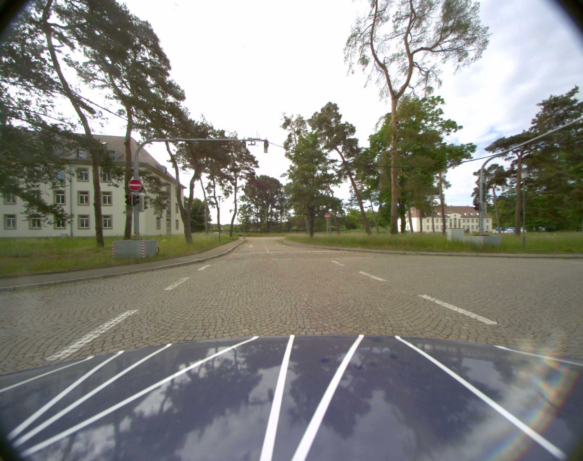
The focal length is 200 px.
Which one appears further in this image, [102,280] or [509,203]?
[509,203]

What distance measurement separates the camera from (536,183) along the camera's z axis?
23431mm

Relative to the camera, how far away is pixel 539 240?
14.5 metres

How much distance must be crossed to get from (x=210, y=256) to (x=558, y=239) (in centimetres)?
2338

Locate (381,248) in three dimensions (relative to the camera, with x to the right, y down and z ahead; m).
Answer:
(7.24, 1.29, 16.71)

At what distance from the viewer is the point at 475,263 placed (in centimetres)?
1070

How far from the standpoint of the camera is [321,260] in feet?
38.8

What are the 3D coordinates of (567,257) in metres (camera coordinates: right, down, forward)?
(16.31, 1.47, 12.14)

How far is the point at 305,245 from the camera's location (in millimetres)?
22977

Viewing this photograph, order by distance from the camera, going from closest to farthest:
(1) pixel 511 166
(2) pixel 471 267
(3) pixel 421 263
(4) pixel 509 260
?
(2) pixel 471 267
(3) pixel 421 263
(4) pixel 509 260
(1) pixel 511 166

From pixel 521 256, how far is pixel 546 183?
57.9 feet

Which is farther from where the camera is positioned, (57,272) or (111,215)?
(111,215)

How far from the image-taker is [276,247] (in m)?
20.9

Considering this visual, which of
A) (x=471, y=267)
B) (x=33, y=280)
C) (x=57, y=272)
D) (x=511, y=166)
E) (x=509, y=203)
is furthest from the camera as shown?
(x=509, y=203)

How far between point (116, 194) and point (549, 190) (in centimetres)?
5674

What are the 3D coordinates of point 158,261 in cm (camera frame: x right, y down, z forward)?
(-712, 150, 1089)

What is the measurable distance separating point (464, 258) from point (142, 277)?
17.4m

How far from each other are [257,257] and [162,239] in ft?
54.5

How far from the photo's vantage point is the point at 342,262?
10.9 m

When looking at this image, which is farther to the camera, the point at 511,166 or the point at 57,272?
the point at 511,166

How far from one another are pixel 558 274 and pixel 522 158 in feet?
78.6

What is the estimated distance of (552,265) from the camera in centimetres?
967

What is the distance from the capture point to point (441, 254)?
14.3 m
